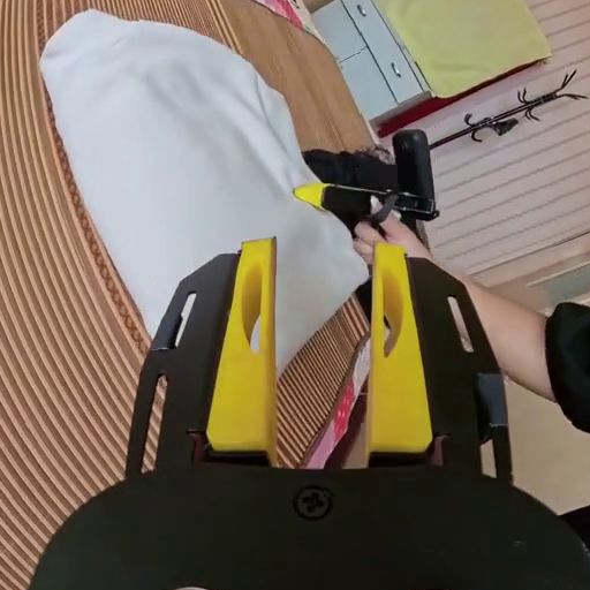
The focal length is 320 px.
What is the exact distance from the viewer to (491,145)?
1980mm

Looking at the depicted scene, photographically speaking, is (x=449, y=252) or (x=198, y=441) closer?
(x=198, y=441)

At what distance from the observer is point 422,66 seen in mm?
1673

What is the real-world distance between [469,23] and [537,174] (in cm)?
123.7

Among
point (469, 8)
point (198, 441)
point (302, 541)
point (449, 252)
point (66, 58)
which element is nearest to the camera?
point (302, 541)

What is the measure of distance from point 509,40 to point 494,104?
0.512m

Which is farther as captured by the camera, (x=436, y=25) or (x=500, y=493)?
(x=436, y=25)

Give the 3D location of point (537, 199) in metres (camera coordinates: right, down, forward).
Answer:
(1.874, -0.690, 2.005)

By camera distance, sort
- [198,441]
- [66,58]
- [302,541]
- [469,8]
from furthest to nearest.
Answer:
[469,8] > [66,58] > [198,441] > [302,541]

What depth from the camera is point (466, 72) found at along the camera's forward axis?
1587 millimetres

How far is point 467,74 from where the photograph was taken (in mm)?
1591

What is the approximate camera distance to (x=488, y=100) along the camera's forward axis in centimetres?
182.3

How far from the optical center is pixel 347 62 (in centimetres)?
172.8

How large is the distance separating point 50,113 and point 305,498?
0.349m

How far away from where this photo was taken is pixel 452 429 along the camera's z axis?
66 millimetres

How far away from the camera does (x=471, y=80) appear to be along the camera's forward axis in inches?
62.87

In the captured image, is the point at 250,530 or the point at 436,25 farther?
the point at 436,25

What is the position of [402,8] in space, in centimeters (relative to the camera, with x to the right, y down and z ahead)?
(68.3, -189.0, 154.6)

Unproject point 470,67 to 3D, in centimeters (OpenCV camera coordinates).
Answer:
(111.7, -144.4, 156.2)

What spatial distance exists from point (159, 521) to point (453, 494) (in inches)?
2.05

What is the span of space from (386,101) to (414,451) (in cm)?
214.5

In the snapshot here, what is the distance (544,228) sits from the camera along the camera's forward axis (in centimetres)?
206.8

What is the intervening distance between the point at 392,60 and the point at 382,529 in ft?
7.329
